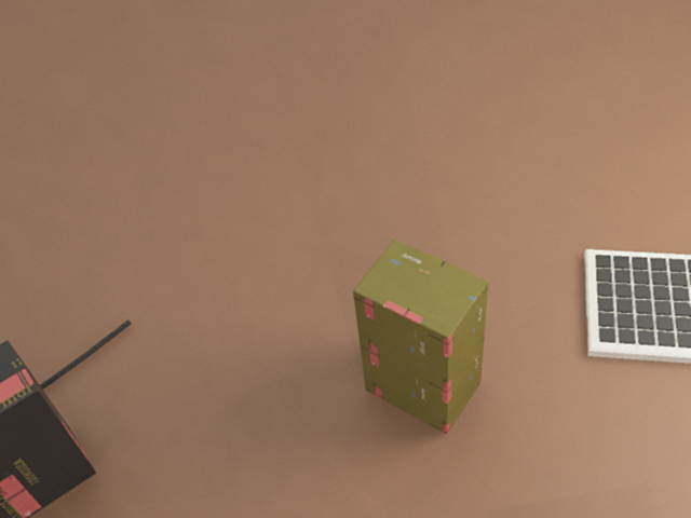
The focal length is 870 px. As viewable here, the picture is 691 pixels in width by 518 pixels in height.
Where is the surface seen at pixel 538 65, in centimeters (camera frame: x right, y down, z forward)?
(25.7, -25.8, 116.3)

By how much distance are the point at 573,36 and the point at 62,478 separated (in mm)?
859

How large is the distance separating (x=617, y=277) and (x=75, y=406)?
0.578 meters

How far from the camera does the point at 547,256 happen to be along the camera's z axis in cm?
96.4

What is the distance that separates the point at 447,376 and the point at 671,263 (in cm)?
32.1

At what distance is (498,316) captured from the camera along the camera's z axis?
3.019 feet

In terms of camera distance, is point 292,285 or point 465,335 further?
point 292,285

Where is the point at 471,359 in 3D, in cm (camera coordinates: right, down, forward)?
(11.5, 9.3, 80.1)

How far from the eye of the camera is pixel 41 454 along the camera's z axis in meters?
0.776

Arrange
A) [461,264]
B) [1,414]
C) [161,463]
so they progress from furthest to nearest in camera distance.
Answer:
1. [461,264]
2. [161,463]
3. [1,414]

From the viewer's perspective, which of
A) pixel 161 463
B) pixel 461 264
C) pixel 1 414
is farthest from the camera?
pixel 461 264

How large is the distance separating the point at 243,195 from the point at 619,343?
468mm

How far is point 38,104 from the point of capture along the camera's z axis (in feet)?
3.932

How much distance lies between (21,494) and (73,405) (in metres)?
0.122

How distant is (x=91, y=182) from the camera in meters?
1.095

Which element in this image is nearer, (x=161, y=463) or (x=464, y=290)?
(x=464, y=290)

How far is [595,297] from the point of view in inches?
35.76

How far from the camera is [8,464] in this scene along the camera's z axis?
75.6 centimetres

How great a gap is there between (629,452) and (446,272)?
0.255 m

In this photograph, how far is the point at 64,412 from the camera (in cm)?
89.1

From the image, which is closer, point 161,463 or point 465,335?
point 465,335

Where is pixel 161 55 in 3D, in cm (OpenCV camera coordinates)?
(-26.2, -29.0, 124.3)

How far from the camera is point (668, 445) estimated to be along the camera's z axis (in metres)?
0.816
